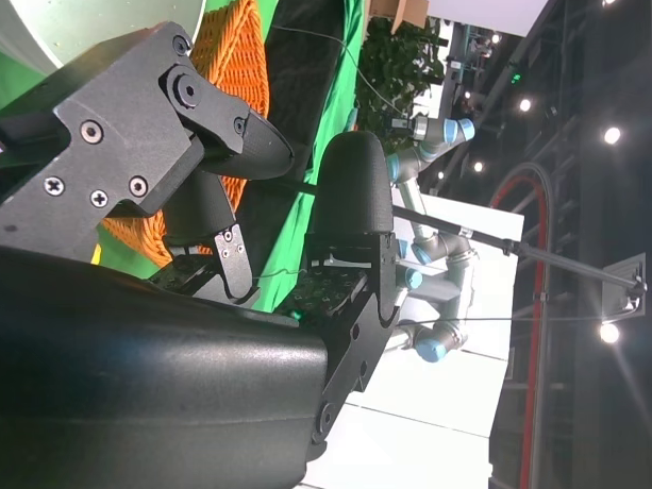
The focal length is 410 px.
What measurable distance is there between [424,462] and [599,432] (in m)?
1.910

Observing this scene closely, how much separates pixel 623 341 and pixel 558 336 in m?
0.698

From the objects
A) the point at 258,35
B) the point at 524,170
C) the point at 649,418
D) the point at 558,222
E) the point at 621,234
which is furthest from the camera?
the point at 524,170

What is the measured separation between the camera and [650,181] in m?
2.884

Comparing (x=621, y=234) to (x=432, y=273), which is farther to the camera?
(x=621, y=234)

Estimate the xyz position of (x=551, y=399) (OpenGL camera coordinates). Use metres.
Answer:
(1.903, -1.307, -3.426)

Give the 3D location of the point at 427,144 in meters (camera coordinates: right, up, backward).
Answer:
(0.342, 0.340, -1.389)

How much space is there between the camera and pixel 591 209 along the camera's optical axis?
348.2 centimetres

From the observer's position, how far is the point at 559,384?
11.259ft

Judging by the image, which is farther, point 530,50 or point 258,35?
point 530,50

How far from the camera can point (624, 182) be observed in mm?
3143

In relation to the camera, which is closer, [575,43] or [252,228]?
[252,228]

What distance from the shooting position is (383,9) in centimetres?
230.6

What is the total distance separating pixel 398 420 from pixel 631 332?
79.74 inches

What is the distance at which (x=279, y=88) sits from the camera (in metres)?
1.057

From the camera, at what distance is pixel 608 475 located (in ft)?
8.978

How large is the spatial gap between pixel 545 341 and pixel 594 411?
0.679 metres

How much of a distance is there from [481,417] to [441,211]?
98.5 cm

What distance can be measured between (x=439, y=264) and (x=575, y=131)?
3085 millimetres

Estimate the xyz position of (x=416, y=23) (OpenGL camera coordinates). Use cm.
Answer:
(53.9, 131.7, -242.9)

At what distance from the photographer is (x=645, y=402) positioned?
2580 mm

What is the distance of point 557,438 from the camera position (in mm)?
3288

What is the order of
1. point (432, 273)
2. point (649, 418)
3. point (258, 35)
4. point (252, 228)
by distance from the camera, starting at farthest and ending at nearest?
point (649, 418), point (432, 273), point (252, 228), point (258, 35)
